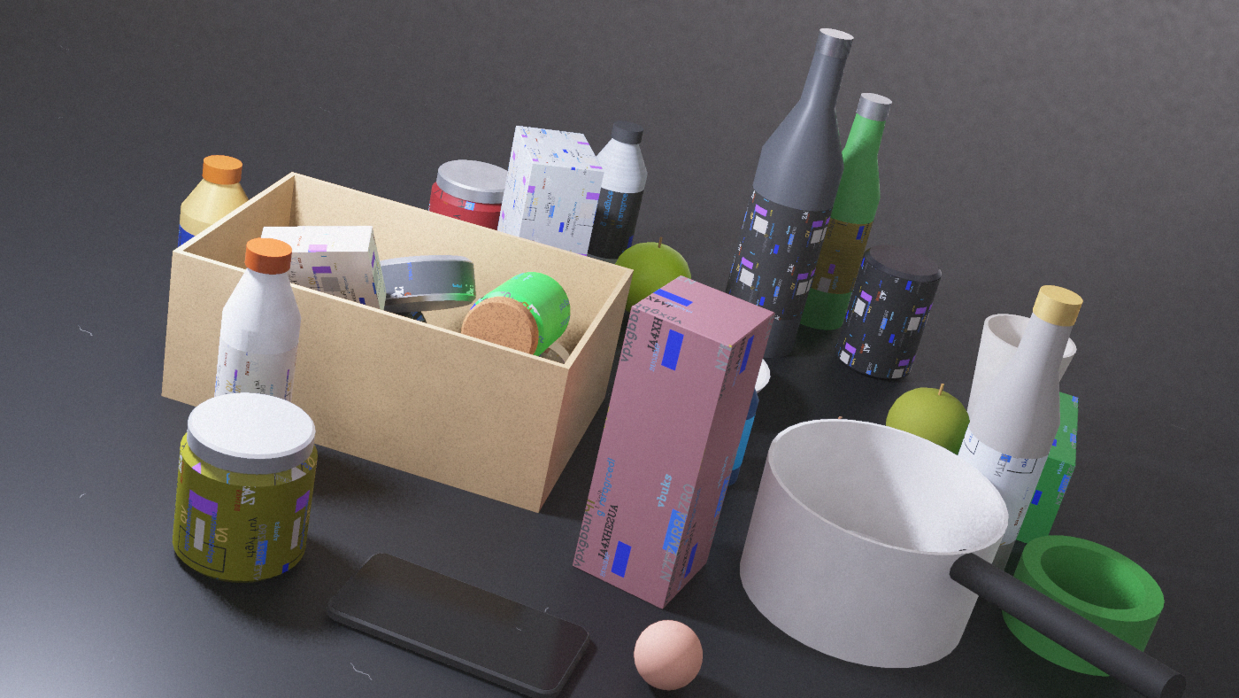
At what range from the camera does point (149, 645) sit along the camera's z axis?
2.891ft

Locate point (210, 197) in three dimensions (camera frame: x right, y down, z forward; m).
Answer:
(-0.325, -0.120, 1.193)

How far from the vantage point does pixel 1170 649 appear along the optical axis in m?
1.10

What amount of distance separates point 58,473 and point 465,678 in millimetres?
325

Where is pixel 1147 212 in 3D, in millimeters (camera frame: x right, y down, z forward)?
(729, -189, 2073)

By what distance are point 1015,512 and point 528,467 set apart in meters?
0.35

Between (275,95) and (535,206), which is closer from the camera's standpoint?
(535,206)

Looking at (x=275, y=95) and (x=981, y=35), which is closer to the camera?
(x=275, y=95)

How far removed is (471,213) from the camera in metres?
1.37

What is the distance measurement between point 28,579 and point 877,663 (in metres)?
0.55

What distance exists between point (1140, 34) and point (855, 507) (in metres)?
2.44

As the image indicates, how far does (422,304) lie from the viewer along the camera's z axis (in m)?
1.16

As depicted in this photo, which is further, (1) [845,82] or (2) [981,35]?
(2) [981,35]

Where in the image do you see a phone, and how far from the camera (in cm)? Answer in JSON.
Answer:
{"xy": [460, 625], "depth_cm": 94.3}

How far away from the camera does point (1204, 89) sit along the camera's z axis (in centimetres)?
287.5

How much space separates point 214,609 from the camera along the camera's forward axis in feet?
3.02

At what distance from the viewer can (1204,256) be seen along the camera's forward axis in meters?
1.95

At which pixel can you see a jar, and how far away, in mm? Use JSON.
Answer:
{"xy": [244, 487], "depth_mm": 911}

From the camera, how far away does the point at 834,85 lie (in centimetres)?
131.2
